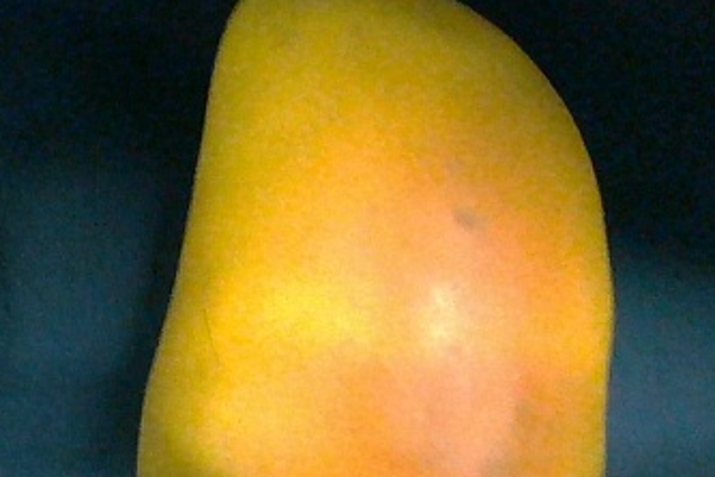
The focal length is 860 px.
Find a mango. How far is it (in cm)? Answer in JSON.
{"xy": [376, 327], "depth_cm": 9.6}
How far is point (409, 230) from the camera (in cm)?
9.7
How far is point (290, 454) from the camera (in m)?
0.10
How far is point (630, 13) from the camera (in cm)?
16.2
